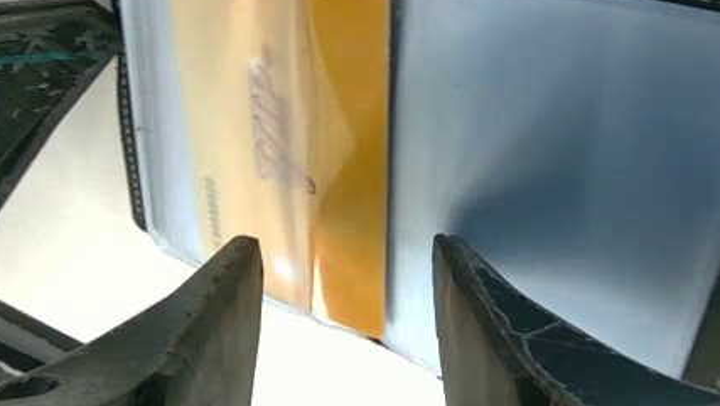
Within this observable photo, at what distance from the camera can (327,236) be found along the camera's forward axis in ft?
0.55

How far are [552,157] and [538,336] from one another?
0.04 metres

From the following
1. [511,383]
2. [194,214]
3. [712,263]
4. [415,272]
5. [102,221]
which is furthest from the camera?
[102,221]

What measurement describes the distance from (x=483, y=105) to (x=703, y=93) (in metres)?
0.04

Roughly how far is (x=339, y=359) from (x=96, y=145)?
0.313 ft

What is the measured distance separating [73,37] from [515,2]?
108mm

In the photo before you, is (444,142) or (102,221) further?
(102,221)

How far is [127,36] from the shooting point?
17.3cm

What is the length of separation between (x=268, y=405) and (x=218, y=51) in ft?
0.39

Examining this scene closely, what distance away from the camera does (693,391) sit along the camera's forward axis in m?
0.08

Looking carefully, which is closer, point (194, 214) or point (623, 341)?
point (623, 341)

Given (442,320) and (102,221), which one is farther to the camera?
(102,221)

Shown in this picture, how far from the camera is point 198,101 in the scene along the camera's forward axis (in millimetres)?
172

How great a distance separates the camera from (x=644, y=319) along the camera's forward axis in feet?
0.44

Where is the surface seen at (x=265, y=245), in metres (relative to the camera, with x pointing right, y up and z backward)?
(-0.023, -0.010, -0.181)

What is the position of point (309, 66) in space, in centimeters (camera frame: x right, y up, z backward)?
(-1.0, 2.8, -15.0)

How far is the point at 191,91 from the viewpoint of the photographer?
0.565 ft

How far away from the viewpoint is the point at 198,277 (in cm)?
11.8

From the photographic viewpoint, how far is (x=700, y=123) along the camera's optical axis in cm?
11.4

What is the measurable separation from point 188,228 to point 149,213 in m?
0.02

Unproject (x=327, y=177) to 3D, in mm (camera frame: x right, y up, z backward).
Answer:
(-7, 6, -161)

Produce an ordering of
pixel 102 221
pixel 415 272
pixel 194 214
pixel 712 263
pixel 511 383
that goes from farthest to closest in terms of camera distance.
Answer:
pixel 102 221 > pixel 194 214 > pixel 415 272 > pixel 712 263 > pixel 511 383

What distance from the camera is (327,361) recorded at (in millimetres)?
203
